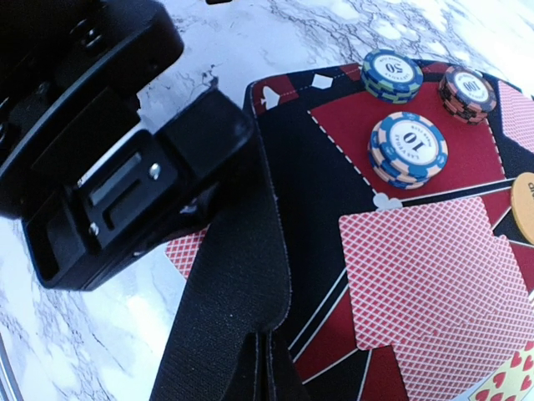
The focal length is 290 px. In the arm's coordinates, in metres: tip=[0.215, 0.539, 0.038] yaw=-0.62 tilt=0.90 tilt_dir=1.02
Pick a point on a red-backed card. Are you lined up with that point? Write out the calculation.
Red-backed card: pixel (423, 275)
Going straight down, the gripper lands at: (267, 341)
Gap right in the picture: about 0.075 m
Gap up in the picture: about 0.024 m
Picture right, in the arm's axes = (cos(yaw), sin(yaw)) = (cos(-0.62), sin(-0.62)) = (0.814, -0.581)
Picture up, in the arm's axes = (-sin(yaw), cos(yaw)) = (0.581, 0.814)
Move = gap right * picture right + gap up * picture up = 0.075 * (0.814, -0.581) + 0.024 * (0.581, 0.814) = (0.075, -0.024) m
New position = tip + move = (0.215, 0.539) + (0.075, -0.024) = (0.290, 0.515) m
Distance to move = sqrt(0.075^2 + (-0.024)^2) = 0.079 m
Lined up (within 0.02 m)? 0.079 >= 0.02, so no
